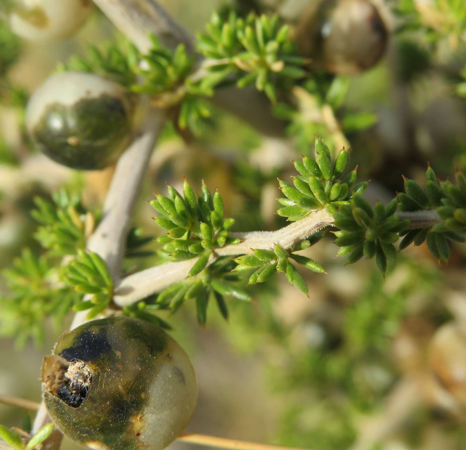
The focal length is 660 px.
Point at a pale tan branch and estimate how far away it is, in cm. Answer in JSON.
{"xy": [248, 241], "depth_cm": 3.8}
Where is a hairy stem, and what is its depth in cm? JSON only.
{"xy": [113, 226], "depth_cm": 4.4}
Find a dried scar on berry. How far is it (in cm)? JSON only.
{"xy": [66, 379], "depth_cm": 3.6}
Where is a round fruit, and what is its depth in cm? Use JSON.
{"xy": [80, 120], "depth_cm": 4.4}
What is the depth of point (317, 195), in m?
0.036
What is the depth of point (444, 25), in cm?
5.2
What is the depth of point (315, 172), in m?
0.037
